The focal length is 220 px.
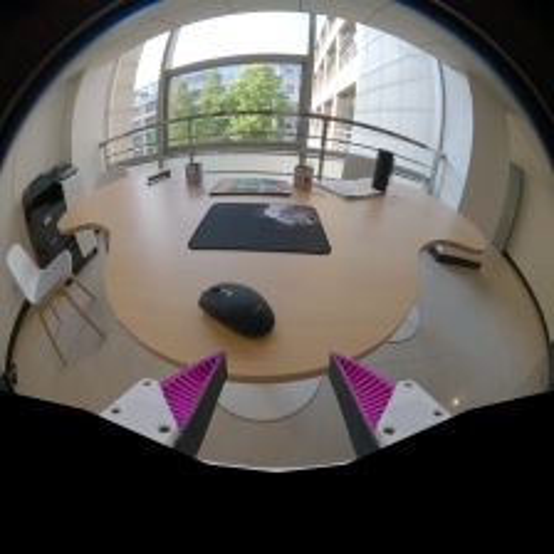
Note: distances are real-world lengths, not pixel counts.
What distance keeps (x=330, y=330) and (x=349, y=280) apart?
119mm

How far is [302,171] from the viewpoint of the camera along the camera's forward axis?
70.8cm

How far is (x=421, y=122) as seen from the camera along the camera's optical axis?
1653mm

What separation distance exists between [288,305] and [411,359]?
3.777 feet

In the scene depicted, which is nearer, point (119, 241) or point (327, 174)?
point (119, 241)

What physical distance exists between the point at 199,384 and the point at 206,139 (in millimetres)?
2328

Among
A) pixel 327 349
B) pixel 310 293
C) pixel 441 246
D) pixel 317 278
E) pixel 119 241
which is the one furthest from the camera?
pixel 441 246

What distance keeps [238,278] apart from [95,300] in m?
1.63

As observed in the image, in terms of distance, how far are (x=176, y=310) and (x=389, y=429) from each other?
11.75 inches

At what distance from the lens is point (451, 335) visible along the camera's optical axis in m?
1.15

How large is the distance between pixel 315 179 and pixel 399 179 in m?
1.01

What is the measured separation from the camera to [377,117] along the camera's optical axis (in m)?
1.80

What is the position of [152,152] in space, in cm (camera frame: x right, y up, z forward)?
(-143.3, 142.0, 184.8)

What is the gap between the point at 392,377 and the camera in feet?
3.12

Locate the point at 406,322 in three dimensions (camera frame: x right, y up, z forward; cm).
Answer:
(86.5, -31.1, 123.7)

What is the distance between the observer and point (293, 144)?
1.83 m

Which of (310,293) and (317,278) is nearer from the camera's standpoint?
(310,293)

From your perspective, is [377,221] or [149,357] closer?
[377,221]

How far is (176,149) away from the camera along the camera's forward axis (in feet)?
6.12

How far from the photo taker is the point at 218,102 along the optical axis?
1.53m

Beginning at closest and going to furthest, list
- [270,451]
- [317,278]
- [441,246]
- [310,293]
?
[310,293], [317,278], [441,246], [270,451]

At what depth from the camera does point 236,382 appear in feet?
0.77

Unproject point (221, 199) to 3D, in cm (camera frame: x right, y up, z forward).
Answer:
(-17.7, 24.3, 63.7)
